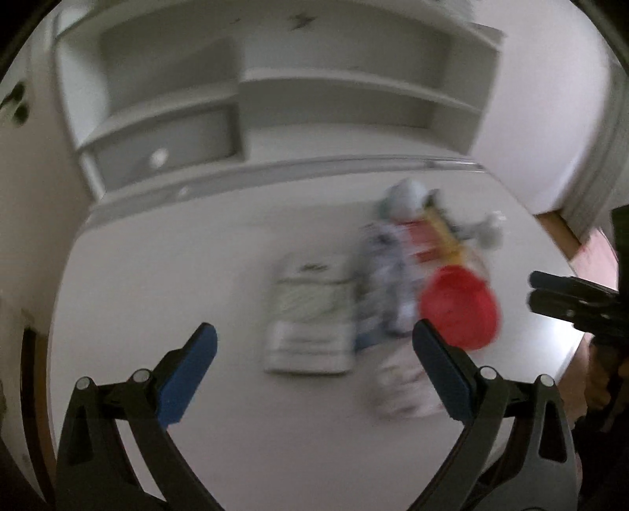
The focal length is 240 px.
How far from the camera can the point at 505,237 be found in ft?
0.945

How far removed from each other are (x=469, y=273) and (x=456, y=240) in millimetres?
45

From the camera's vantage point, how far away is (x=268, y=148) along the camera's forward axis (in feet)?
1.210

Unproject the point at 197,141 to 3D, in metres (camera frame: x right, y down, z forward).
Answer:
(-0.169, -0.173, 0.291)

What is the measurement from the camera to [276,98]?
0.392 meters

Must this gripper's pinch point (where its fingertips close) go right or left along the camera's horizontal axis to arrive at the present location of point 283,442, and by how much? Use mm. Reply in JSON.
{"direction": "left", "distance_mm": 21}

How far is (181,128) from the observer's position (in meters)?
0.264

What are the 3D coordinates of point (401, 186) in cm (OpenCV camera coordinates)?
(9.1, -7.7, 23.3)

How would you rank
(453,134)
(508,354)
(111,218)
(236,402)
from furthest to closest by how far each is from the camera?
(453,134), (111,218), (508,354), (236,402)

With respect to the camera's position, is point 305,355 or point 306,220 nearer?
point 305,355

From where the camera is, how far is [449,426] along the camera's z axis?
0.137 m

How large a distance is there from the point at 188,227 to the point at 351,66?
1.429ft

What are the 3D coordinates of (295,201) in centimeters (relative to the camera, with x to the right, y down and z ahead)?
(-2.3, -7.2, 28.6)

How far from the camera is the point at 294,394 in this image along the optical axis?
155 millimetres

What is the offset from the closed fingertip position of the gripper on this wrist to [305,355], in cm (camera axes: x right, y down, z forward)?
(-0.6, 3.7, 4.2)

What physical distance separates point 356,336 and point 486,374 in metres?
0.128

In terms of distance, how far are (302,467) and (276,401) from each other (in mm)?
55

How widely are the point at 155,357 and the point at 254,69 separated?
45.6 centimetres

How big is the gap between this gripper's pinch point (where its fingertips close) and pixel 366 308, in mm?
79

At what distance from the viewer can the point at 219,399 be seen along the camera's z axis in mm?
145

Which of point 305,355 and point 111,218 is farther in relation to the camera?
point 111,218

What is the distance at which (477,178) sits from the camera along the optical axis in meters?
0.395

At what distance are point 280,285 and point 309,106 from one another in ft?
1.326

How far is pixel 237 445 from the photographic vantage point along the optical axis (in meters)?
0.125

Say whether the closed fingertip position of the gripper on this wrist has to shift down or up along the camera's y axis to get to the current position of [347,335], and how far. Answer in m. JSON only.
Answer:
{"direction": "down", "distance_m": 0.025}

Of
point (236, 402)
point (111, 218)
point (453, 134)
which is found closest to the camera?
point (236, 402)

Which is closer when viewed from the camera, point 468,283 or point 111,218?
point 468,283
